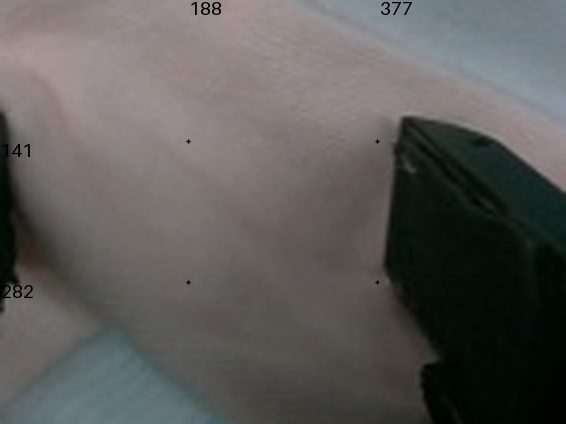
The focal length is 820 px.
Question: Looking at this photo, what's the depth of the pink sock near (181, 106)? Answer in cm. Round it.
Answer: The pink sock near (181, 106) is at a depth of 9 cm.

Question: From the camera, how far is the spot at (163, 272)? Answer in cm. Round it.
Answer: The depth of the spot at (163, 272) is 9 cm.

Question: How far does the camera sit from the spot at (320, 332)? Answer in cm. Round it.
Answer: The spot at (320, 332) lies at roughly 10 cm from the camera.

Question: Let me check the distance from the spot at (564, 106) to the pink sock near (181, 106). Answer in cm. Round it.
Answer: Going straight from the spot at (564, 106) to the pink sock near (181, 106) covers 4 cm.

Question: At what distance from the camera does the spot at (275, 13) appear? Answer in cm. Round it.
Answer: The camera sees the spot at (275, 13) at a depth of 9 cm.

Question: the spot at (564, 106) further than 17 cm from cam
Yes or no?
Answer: No

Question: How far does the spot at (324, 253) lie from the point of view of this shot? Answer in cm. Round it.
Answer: Judging by eye, the spot at (324, 253) is 10 cm from the camera.

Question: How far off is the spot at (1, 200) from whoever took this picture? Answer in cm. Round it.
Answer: The camera's distance to the spot at (1, 200) comes out to 9 cm.

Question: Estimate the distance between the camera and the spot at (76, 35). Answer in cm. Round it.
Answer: Judging by eye, the spot at (76, 35) is 9 cm from the camera.

